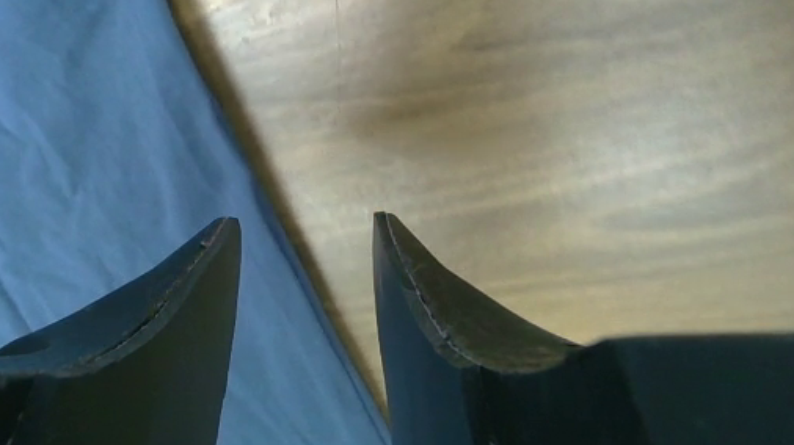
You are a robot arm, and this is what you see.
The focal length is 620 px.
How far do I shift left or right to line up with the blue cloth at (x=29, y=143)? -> Measured left/right from the fingertips, the blue cloth at (x=29, y=143) sits 3.7 in to the left.
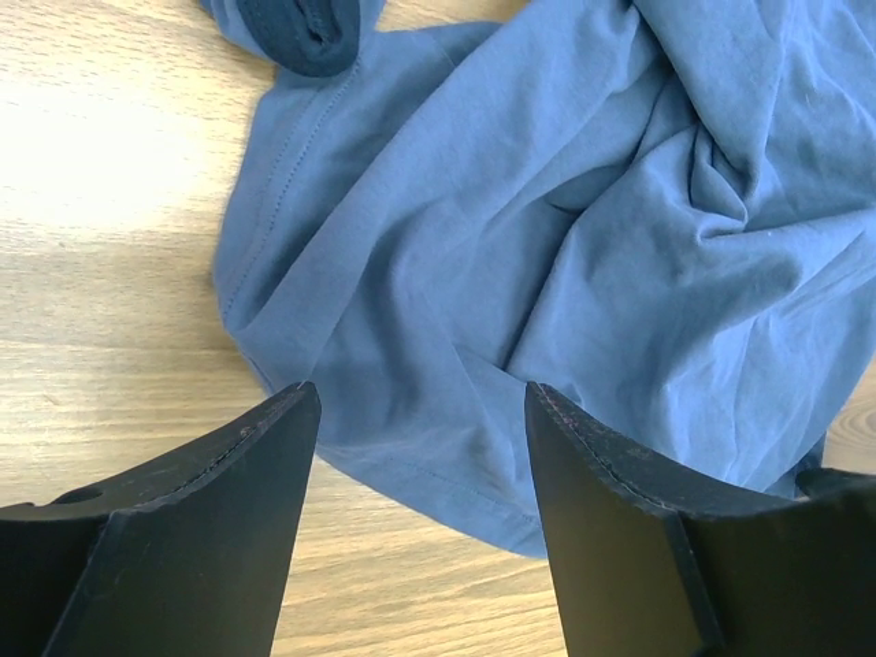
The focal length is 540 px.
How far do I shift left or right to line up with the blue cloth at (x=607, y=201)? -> Measured left/right from the fingertips, the blue cloth at (x=607, y=201) sits 2.8 in to the right.
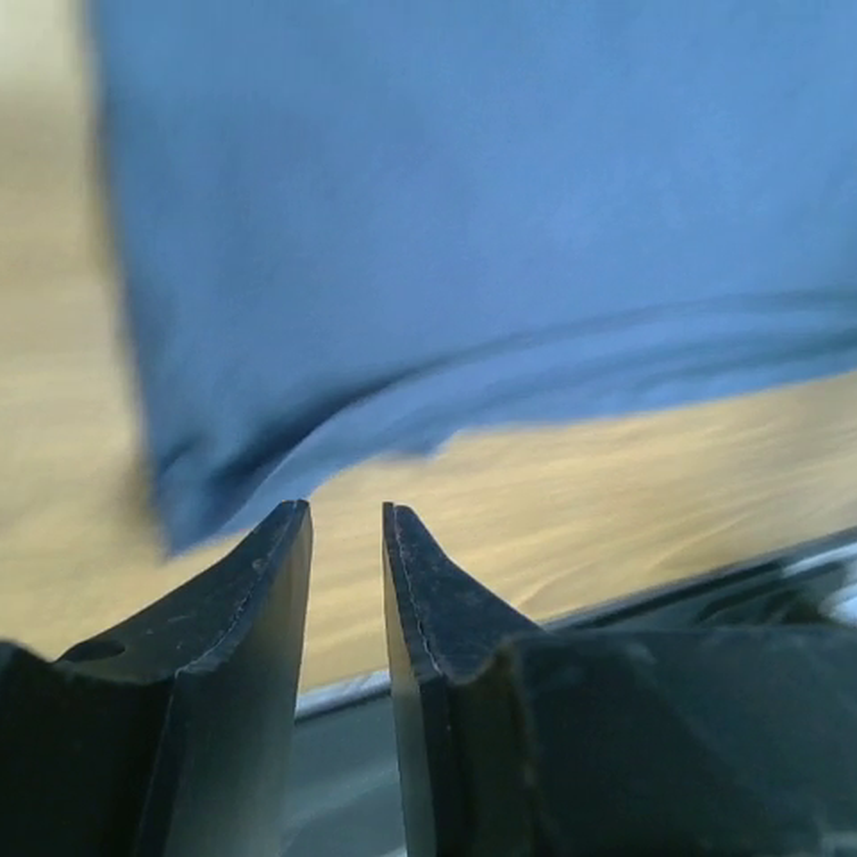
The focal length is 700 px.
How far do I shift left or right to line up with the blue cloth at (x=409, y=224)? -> Measured left/right from the fingertips, the blue cloth at (x=409, y=224) sits 0.8 in to the right.
